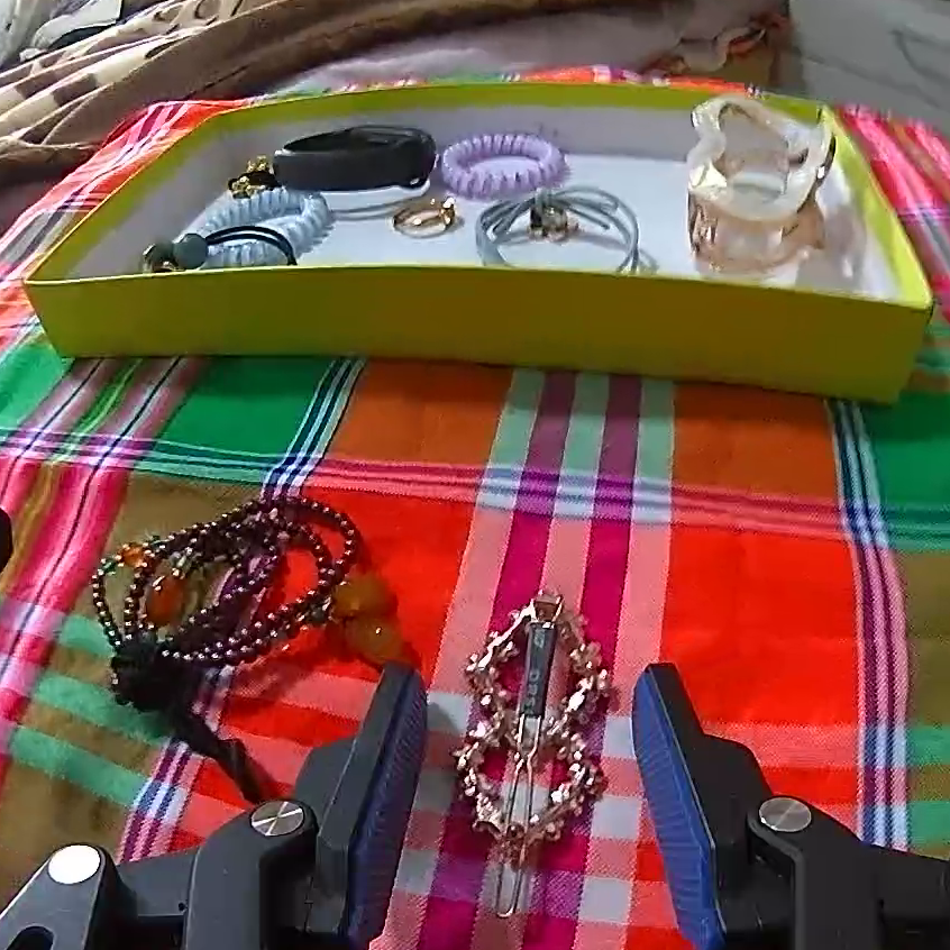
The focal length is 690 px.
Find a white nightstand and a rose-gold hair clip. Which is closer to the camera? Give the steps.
White nightstand: at (934, 52), depth ~ 55.9 cm
Rose-gold hair clip: at (532, 728), depth ~ 12.3 cm
Comparison: 12.3 < 55.9
Closer: rose-gold hair clip
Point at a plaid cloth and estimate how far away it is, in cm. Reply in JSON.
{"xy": [755, 568], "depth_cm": 14.0}
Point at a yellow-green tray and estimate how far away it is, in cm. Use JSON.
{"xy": [485, 316], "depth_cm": 16.8}
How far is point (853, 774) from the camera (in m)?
0.113
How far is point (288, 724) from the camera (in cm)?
12.5
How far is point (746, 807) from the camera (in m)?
0.080
